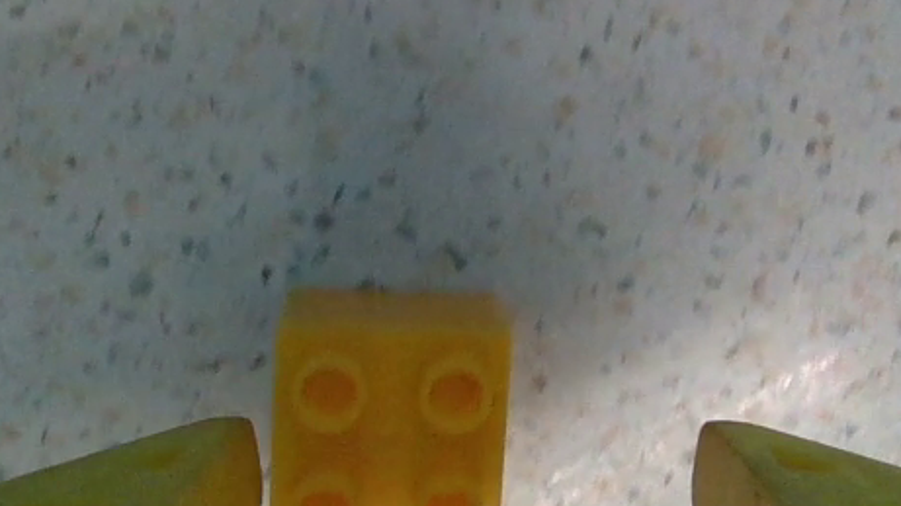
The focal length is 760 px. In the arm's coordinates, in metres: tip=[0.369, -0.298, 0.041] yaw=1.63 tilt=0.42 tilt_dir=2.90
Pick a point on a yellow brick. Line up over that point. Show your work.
Yellow brick: at (393, 442)
Going straight down, the gripper lands at: (466, 436)
Gap right in the image ≈ -0.009 m
Gap up in the image ≈ -0.001 m
Image right, in the arm's axes = (cos(yaw), sin(yaw)) = (cos(1.63), sin(1.63)) = (-0.059, 0.998)
Image up, in the arm's axes = (-sin(yaw), cos(yaw)) = (-0.998, -0.059)
Move = gap right × image right + gap up × image up = -0.009 × (-0.059, 0.998) + (-0.001) × (-0.998, -0.059) = (0.002, -0.009) m
New position = tip + move = (0.369, -0.298) + (0.002, -0.009) = (0.371, -0.307) m
Distance to move = √(0.002² + (-0.009)²) = 0.009 m
Already lined up (within 0.02 m)? 0.009 < 0.02, so yes
